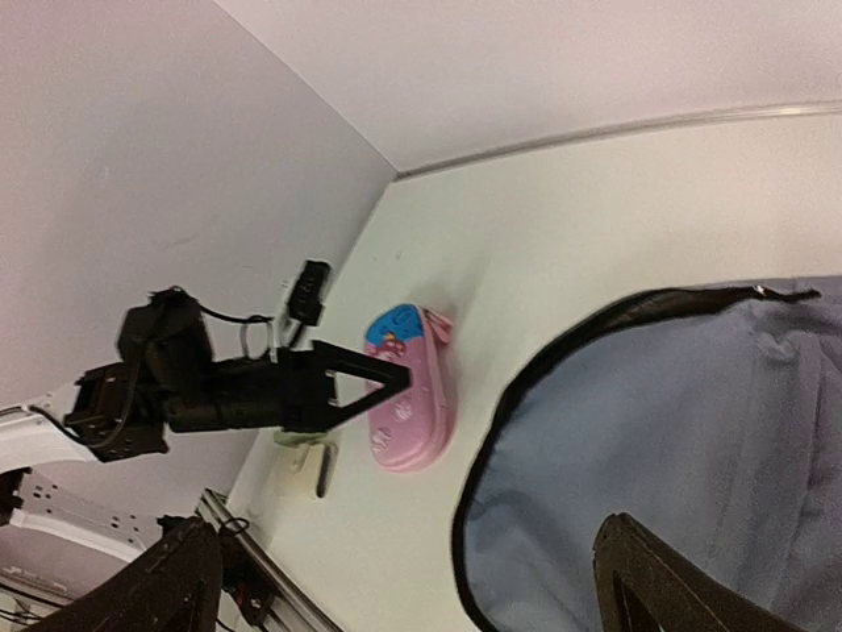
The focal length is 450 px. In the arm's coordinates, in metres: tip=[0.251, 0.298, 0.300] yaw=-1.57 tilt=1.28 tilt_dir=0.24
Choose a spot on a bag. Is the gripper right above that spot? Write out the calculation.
Bag: pixel (684, 448)
Spot straight below the gripper: (664, 587)
Gap right in the picture ≈ 0.048 m
Gap up in the picture ≈ 0.080 m
Picture right, in the arm's axes = (cos(yaw), sin(yaw)) = (cos(-1.57), sin(-1.57)) = (0.001, -1.000)
Picture up, in the arm's axes = (-sin(yaw), cos(yaw)) = (1.000, 0.001)
Move = gap right * picture right + gap up * picture up = 0.048 * (0.001, -1.000) + 0.080 * (1.000, 0.001) = (0.080, -0.048) m
Target = tip + move = (0.251, 0.298) + (0.080, -0.048) = (0.331, 0.250) m
Distance to move = sqrt(0.080^2 + (-0.048)^2) = 0.093 m
Lined up (within 0.02 m)? 0.093 >= 0.02, so no
